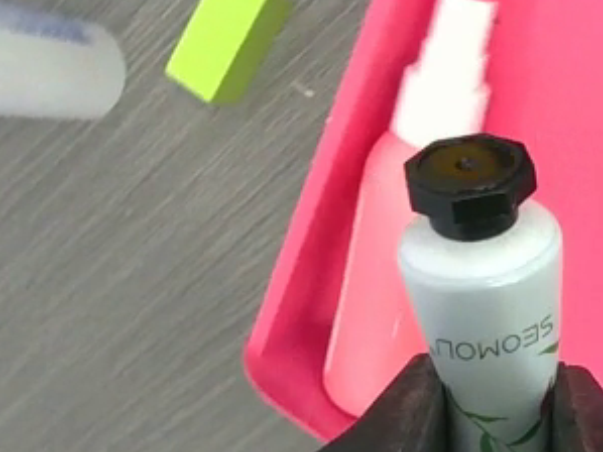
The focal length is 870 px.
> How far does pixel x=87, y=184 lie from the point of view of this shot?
Approximately 42.9cm.
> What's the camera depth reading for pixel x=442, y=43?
Approximately 21.4cm.
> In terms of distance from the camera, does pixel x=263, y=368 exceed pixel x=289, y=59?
No.
